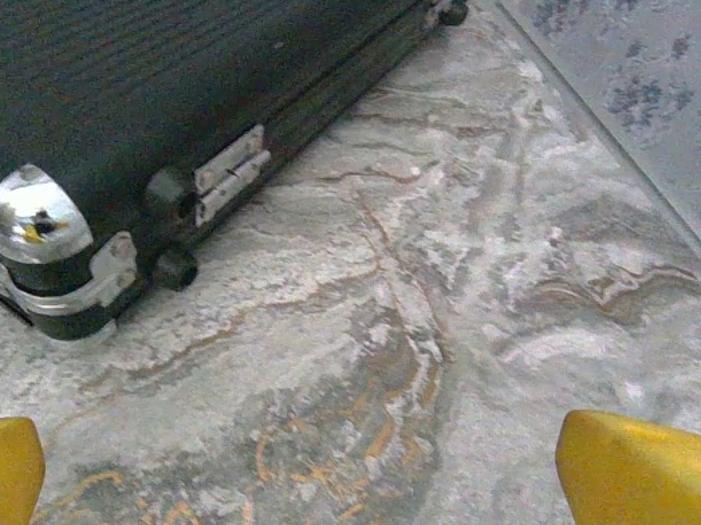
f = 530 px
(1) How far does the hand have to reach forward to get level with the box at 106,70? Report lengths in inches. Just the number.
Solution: 3.1
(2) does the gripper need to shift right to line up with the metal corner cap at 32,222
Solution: No
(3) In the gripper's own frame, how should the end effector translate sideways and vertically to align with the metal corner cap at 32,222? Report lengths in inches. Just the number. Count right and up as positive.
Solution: -2.2, 1.1
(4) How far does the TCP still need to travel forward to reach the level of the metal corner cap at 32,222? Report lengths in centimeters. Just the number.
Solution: 3.3
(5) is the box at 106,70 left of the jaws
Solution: Yes
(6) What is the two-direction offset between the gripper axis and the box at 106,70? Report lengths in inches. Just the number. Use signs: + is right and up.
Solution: -2.0, 2.1
